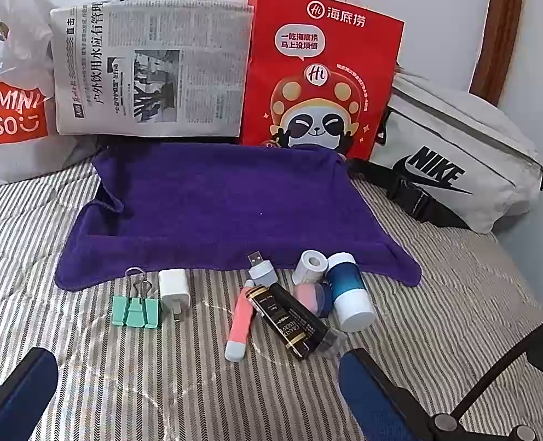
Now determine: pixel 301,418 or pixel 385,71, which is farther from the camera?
pixel 385,71

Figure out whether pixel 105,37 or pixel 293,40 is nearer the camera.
pixel 105,37

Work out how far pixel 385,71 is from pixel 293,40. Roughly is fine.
15 centimetres

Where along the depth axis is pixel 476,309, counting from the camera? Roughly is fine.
37 centimetres

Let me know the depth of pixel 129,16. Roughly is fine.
35 centimetres

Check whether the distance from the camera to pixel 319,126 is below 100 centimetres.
yes

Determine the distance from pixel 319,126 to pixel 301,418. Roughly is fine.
41 centimetres

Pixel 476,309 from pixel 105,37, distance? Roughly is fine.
60 centimetres

